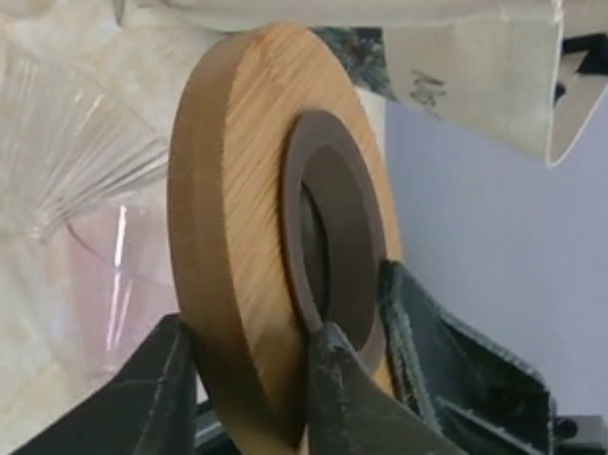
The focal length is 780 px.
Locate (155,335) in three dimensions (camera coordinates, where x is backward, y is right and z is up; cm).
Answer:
(-13.1, -2.6, -1.9)

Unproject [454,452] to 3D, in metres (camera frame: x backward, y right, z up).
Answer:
(-0.086, 0.016, -0.025)

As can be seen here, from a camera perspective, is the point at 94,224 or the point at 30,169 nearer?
the point at 30,169

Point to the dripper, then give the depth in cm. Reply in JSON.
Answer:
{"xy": [46, 141], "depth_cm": 42.6}

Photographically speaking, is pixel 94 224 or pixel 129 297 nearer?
pixel 94 224

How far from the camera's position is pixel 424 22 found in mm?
394

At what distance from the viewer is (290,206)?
0.15 metres

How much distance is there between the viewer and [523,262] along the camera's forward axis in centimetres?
80.2

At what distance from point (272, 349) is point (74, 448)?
0.185 feet

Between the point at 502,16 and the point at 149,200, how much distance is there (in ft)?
0.80

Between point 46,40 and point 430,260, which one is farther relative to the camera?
point 430,260

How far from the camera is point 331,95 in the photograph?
7.06 inches

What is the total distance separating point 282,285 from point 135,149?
1.197 feet

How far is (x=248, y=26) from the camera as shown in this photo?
1.461ft

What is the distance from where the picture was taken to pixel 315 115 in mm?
165

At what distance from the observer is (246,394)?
0.13m

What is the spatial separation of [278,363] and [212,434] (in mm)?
456

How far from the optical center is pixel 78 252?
1.478ft

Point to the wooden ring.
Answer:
(234,220)
